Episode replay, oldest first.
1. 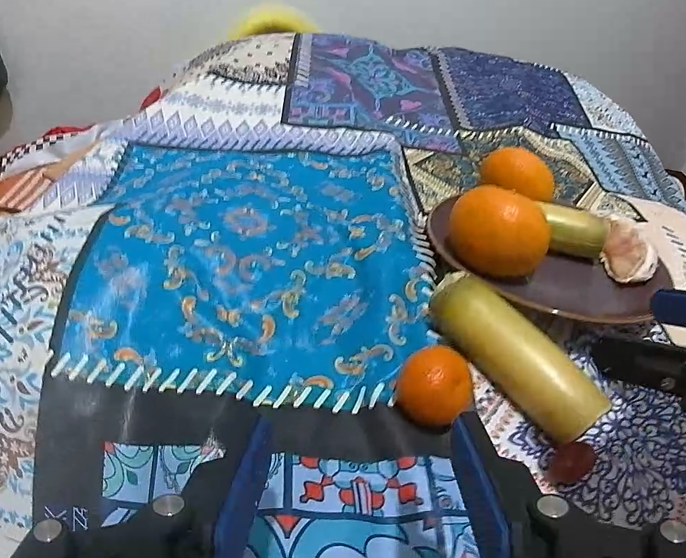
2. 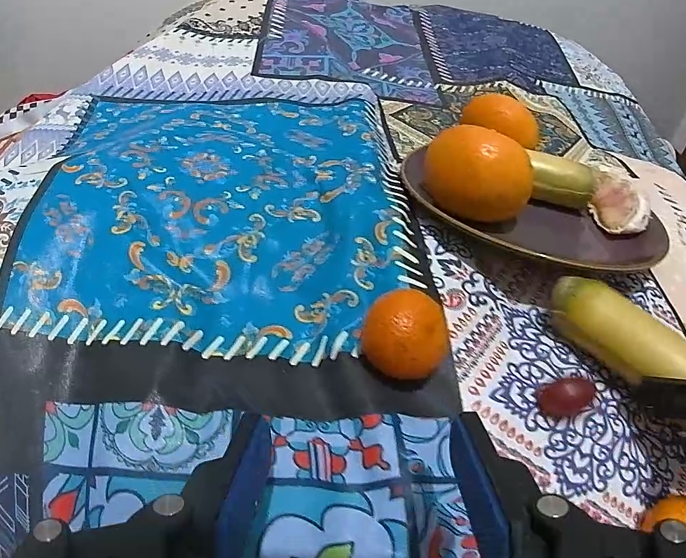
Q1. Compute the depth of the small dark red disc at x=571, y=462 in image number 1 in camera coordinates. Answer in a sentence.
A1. From the look of it, the small dark red disc at x=571, y=462 in image number 1 is 0.174 m from the camera.

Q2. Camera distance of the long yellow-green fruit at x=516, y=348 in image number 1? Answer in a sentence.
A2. The range from the camera to the long yellow-green fruit at x=516, y=348 in image number 1 is 0.203 m.

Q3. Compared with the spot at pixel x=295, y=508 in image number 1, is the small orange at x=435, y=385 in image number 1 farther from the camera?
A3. Yes.

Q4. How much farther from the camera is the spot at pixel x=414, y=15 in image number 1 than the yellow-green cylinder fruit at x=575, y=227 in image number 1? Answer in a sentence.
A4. The extra depth of the spot at pixel x=414, y=15 in image number 1 over the yellow-green cylinder fruit at x=575, y=227 in image number 1 is 0.857 m.

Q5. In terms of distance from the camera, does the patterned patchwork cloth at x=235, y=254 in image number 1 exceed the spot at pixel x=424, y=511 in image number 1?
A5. Yes.

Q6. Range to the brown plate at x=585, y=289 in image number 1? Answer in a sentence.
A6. The photo places the brown plate at x=585, y=289 in image number 1 at a depth of 0.272 m.

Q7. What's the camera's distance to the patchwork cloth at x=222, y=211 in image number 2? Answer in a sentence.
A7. The distance from the camera to the patchwork cloth at x=222, y=211 in image number 2 is 0.227 m.

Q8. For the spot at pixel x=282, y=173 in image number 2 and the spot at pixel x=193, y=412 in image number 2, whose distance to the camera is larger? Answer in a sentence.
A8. Of the spot at pixel x=282, y=173 in image number 2 and the spot at pixel x=193, y=412 in image number 2, the camera is farther from the spot at pixel x=282, y=173 in image number 2.

